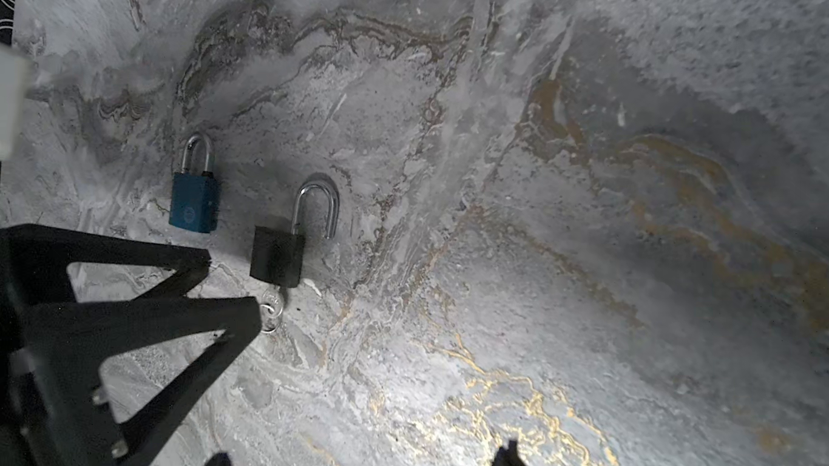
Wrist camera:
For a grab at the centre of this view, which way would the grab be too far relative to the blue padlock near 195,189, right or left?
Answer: right
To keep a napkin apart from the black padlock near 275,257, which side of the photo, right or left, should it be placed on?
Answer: right
